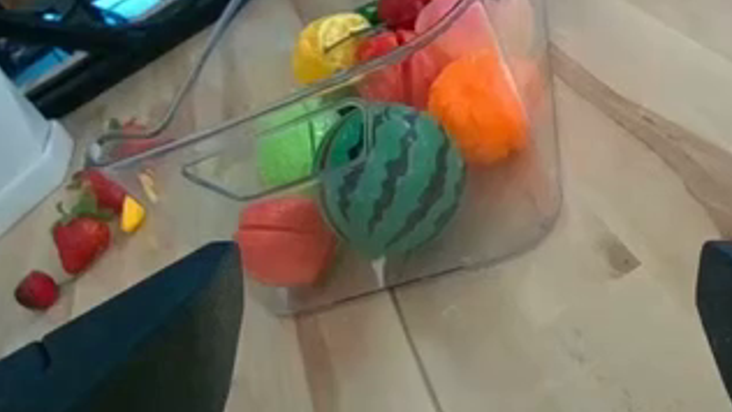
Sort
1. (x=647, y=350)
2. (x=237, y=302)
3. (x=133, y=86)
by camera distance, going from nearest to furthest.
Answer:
(x=237, y=302) < (x=647, y=350) < (x=133, y=86)

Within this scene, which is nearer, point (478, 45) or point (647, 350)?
point (647, 350)

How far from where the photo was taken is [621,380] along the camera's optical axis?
0.24m

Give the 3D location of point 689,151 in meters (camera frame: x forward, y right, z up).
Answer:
(0.288, 0.127, 0.021)

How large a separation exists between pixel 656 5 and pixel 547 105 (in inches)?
3.30

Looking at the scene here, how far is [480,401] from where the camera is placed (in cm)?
25.9

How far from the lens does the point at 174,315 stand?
84 millimetres

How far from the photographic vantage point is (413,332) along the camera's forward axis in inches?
11.71

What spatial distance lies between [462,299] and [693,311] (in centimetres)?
8.8

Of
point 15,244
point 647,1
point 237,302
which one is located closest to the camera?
point 237,302

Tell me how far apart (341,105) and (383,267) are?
0.255 ft

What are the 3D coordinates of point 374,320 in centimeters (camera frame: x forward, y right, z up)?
(31.3, 0.4, -4.6)

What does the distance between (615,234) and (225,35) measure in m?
0.47

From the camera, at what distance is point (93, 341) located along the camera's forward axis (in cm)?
7.6

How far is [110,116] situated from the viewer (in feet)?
2.18

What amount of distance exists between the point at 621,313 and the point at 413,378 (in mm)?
79

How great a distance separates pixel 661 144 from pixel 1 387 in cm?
27.9

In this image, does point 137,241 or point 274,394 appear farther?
point 137,241

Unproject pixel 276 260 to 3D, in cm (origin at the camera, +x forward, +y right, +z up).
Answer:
(31.6, -3.6, -2.2)

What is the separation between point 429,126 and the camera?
28.7 centimetres

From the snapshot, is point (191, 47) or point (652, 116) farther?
point (191, 47)

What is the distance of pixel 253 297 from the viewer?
1.202 feet

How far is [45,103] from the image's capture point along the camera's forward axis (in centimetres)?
72.4
